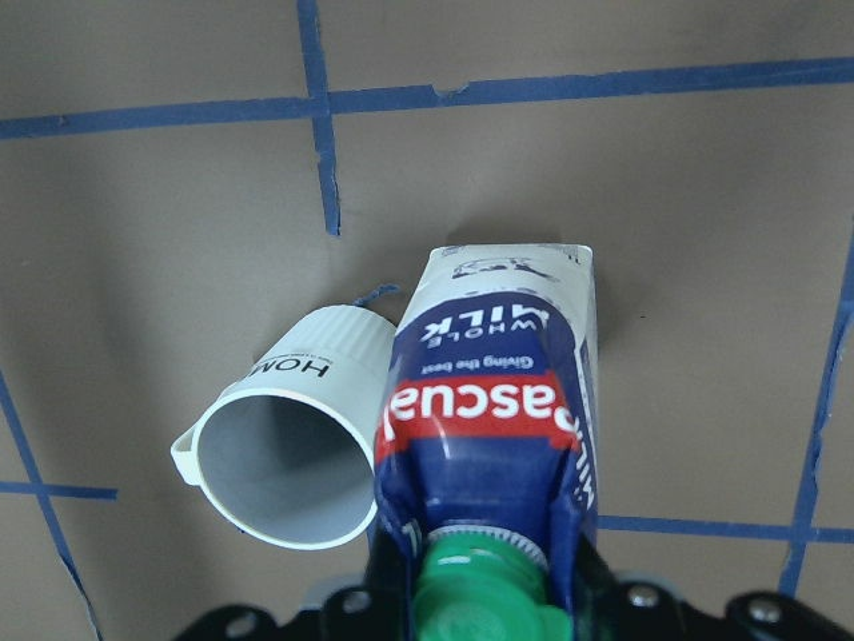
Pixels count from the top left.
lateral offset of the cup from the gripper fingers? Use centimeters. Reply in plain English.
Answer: Probably 8.8 cm left.
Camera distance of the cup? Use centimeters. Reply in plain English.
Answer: Somewhere near 31.6 cm.
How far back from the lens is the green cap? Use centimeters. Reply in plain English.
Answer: Roughly 12.1 cm.
